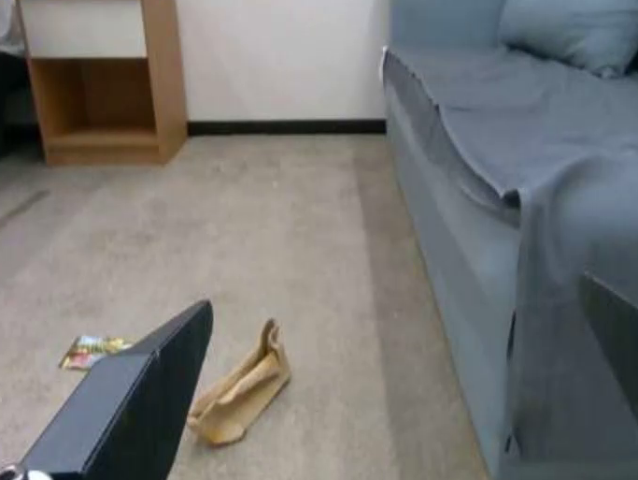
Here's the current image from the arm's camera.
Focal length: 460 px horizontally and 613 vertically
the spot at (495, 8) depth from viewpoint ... 1.592 m.
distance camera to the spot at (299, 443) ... 0.642 m.
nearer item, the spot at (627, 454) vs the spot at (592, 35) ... The spot at (627, 454).
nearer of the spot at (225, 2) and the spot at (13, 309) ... The spot at (13, 309).
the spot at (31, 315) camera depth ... 0.925 m.
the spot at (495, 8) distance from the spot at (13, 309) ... 1.559 m.
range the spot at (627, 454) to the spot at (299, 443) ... 0.400 m.
